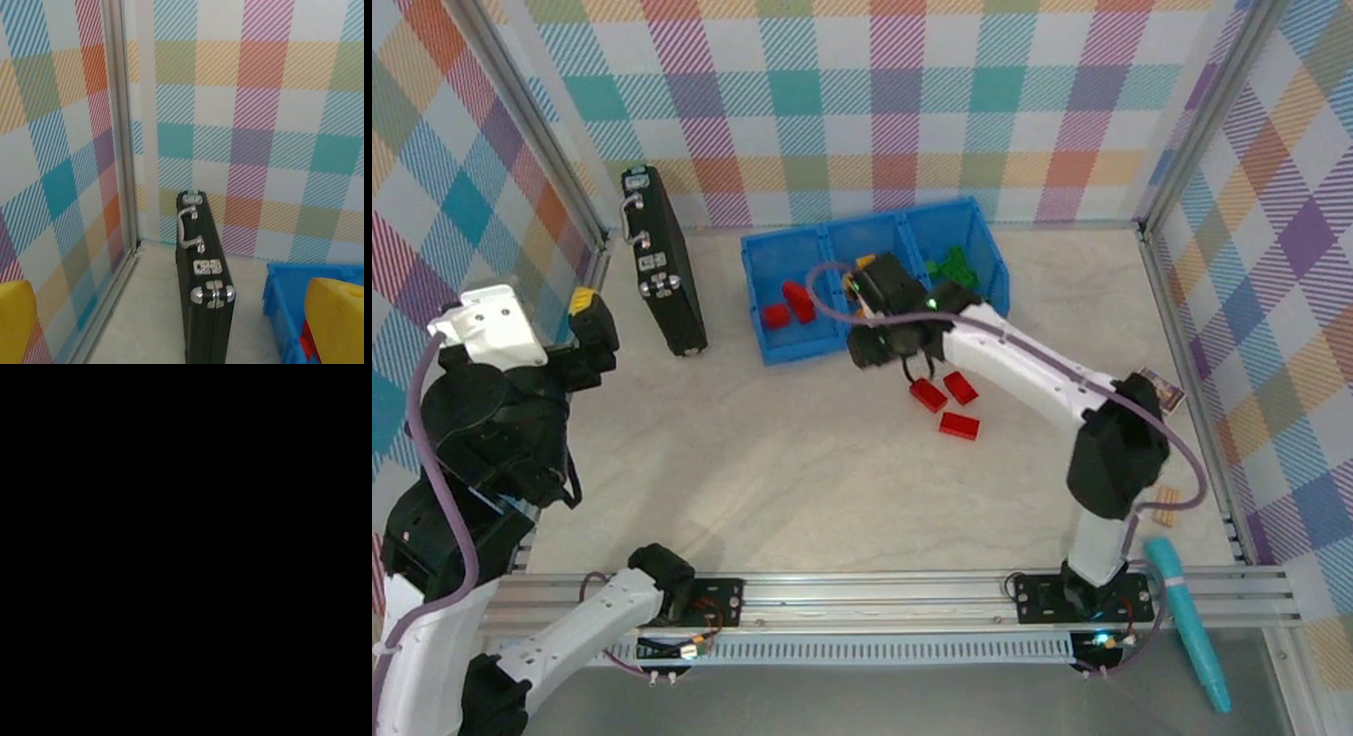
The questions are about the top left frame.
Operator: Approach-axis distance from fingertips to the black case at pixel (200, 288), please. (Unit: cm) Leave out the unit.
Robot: 24.5
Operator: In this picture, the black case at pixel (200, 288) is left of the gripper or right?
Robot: right
